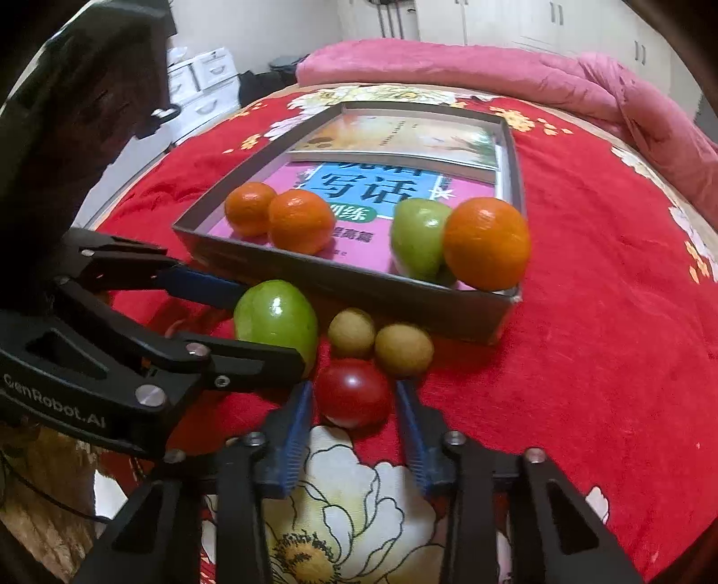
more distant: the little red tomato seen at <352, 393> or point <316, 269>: point <316, 269>
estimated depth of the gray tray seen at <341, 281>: 125 mm
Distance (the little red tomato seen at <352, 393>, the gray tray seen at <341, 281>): 51 mm
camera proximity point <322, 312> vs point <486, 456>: point <486, 456>
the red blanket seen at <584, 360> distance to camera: 100 mm
